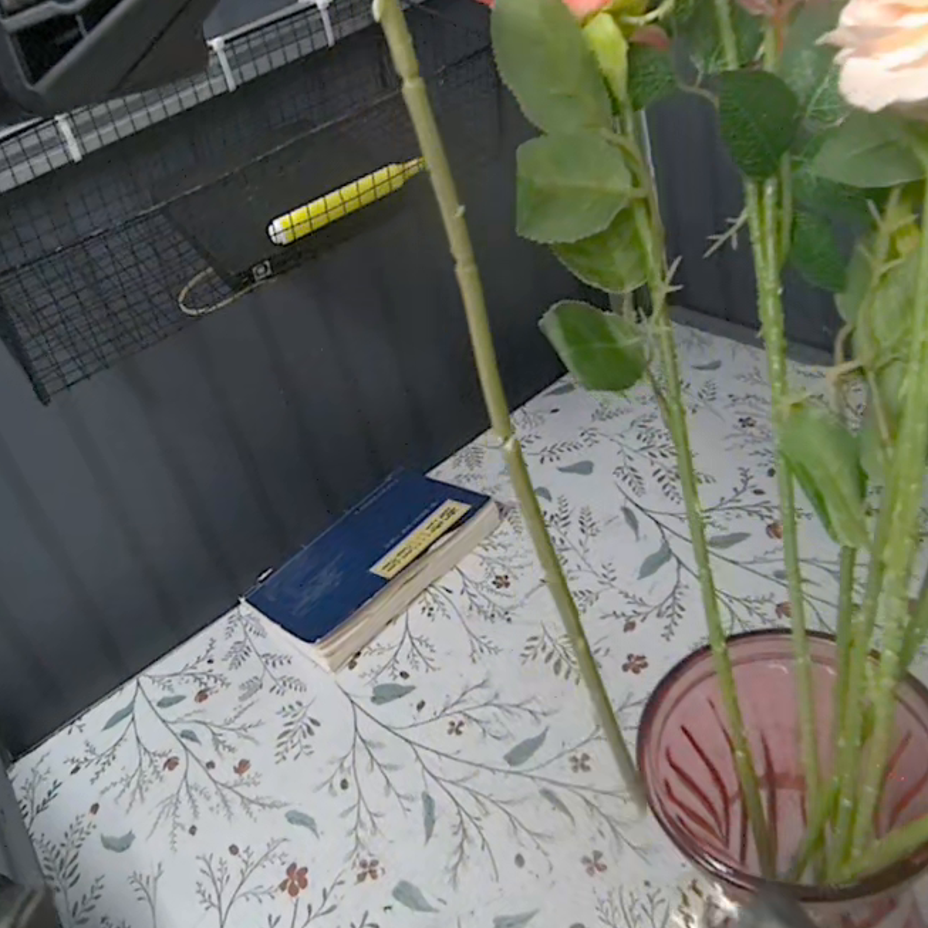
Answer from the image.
[request] Suppose a radar at the camera lens pinged once. Would the echo off the blue book arrive after the echo off the vase?
[reply] Yes.
[request] If the vase and the blue book swapped places, on which side of the blue book would the vase then be in the image, right or left?
[reply] Left.
[request] If the arm reached for the image centre instead of the vase, which way would it be off from the vase, left or right?
[reply] Left.
[request] Cropping in from just one edge, from which edge, top or bottom, would the vase survive longer than the blue book?
[reply] Top.
[request] A graduated filter darkens the photo progressively toward its bottom edge. Which of the vase or the blue book gets darkened more?
[reply] The vase.
